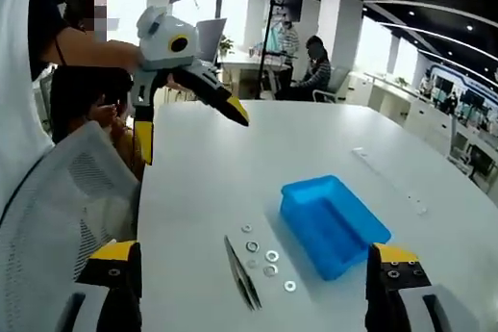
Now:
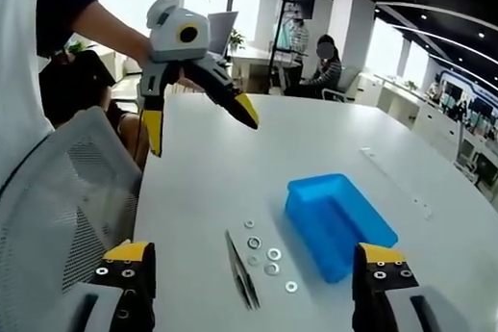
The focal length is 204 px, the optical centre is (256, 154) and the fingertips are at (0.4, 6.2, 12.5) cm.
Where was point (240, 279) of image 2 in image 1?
[241, 282]
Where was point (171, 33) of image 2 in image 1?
[162, 43]
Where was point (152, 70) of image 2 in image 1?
[142, 79]
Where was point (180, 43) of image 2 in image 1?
[170, 53]
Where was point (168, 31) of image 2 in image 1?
[159, 41]
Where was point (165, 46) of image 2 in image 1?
[156, 56]
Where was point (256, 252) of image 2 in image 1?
[254, 255]
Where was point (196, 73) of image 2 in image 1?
[185, 78]
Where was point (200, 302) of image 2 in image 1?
[203, 306]
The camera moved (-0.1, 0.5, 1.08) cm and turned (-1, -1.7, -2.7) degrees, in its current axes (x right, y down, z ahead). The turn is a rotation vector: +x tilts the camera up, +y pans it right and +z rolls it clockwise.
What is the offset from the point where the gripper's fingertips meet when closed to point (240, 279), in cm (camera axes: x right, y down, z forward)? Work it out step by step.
In image 1: (241, 282)
Lens distortion: too large to triangulate
Estimated depth: about 21.7 cm
Right of the camera: about -2.0 cm
Down from the camera: about 15.5 cm
Offset = (right, down, depth) - fingertips = (-2.0, 15.5, 21.7) - (0.4, 6.2, 12.5) = (-2.4, 9.3, 9.2) cm
Between the fingers? no
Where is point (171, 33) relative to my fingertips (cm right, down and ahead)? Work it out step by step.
In image 1: (162, 43)
Lens distortion: too large to triangulate
Estimated depth: about 19.4 cm
Right of the camera: about -10.0 cm
Down from the camera: about -14.4 cm
Offset = (right, down, depth) - fingertips = (-10.0, -14.4, 19.4) - (0.4, 6.2, 12.5) = (-10.4, -20.6, 6.9) cm
Between the fingers? no
